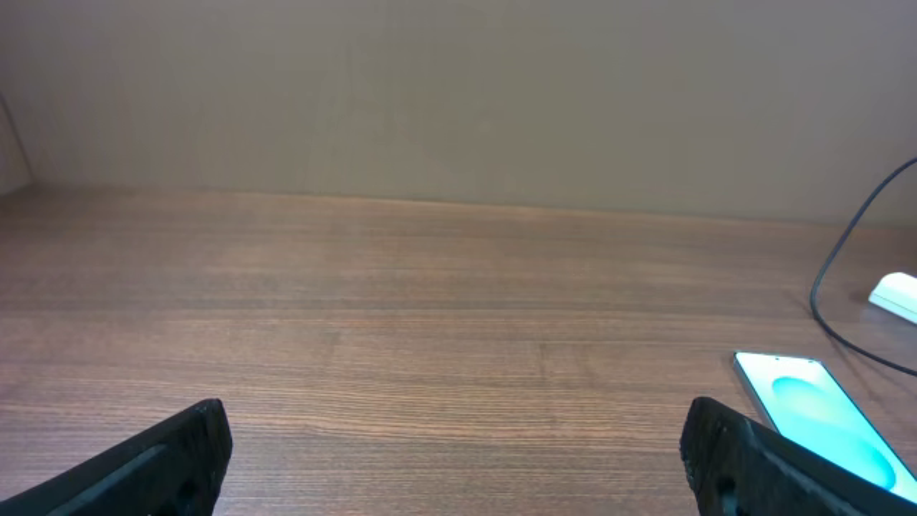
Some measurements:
<question>Under 70 cm from my fingertips to the phone at (827, 420)? Return JSON.</question>
<answer>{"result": true}</answer>
